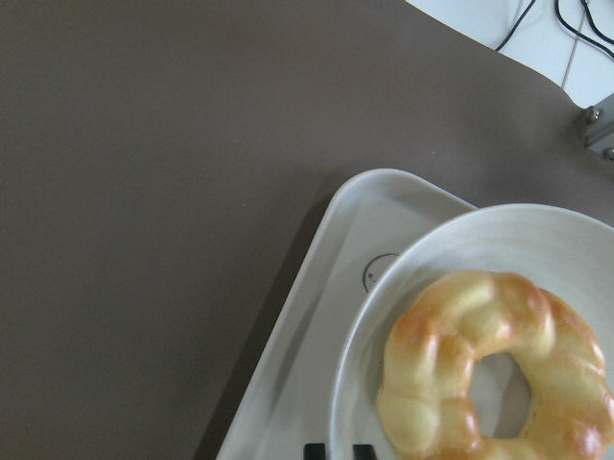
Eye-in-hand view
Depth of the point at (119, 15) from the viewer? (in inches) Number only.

8.9

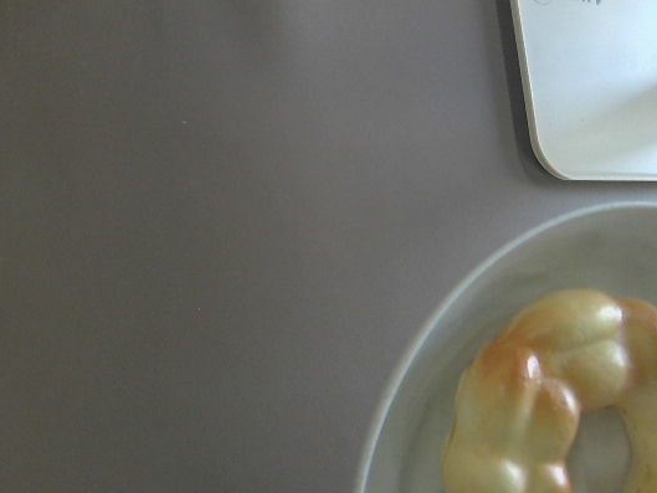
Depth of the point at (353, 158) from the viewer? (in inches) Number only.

15.7

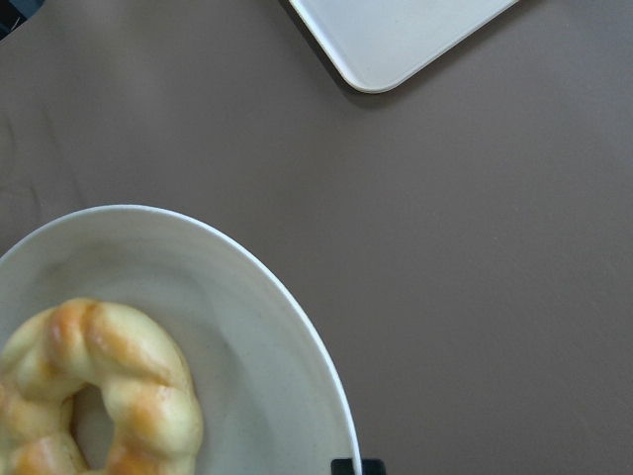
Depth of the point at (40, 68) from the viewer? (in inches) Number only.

20.1

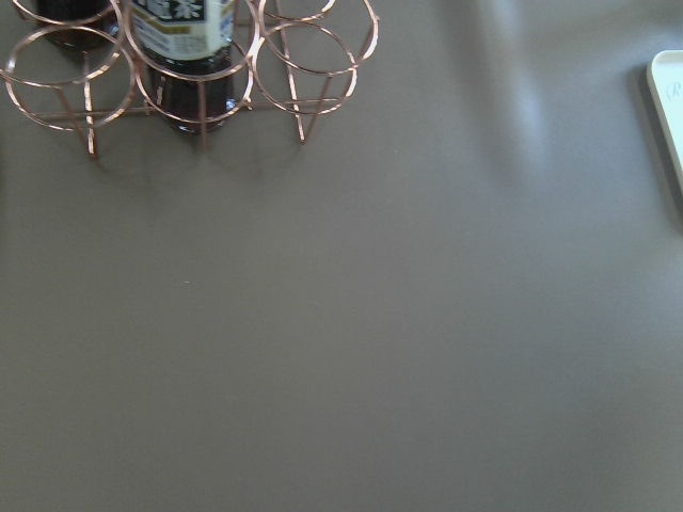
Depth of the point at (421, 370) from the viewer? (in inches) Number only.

17.1

